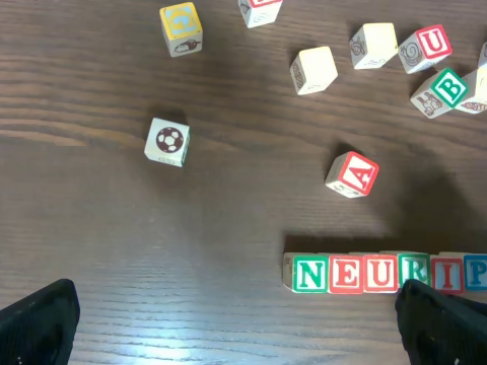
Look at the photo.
For the fingertips to meet the block at 179,16, what sideways, vertical and forward/back shift is required?
A) right by 4.7 centimeters, then down by 7.7 centimeters, then forward by 24.1 centimeters
B) left by 4.7 centimeters, then up by 7.7 centimeters, then forward by 24.1 centimeters
C) left by 4.7 centimeters, then down by 7.7 centimeters, then forward by 24.1 centimeters
D) right by 4.7 centimeters, then up by 7.7 centimeters, then forward by 24.1 centimeters
Answer: B
The red-faced cube at 346,283 left of the gripper?
A) Yes
B) No
Answer: B
Along the approach axis only, how far from the fingertips to the red-faced cube at 346,283?
A) 27.8 centimeters
B) 13.3 centimeters
Answer: B
